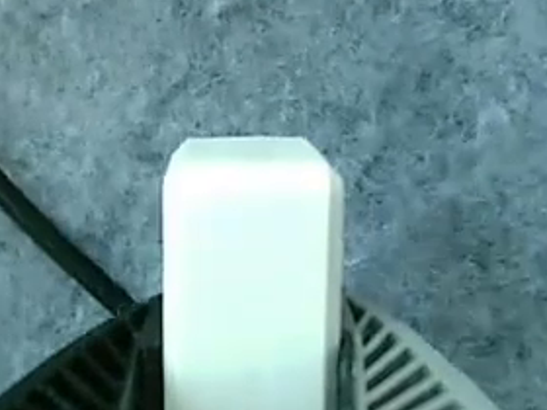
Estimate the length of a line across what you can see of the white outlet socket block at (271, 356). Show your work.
True span ≈ 2.0 cm
Edge pixels: (163, 356), (336, 356)
Apparent span = 336 - 163 = 173 px
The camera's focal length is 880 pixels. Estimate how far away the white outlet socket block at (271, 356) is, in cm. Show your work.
Distance from the camera = focal length × true span / apparent span = 880 × 2.0 / 173 = 10.2 cm
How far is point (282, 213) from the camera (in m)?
0.098
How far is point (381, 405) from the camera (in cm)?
9.6
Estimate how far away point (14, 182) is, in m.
0.169
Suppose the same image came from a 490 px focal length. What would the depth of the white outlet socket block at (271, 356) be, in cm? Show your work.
Distance from the camera = focal length × true span / apparent span = 490 × 2.0 / 173 = 5.7 cm
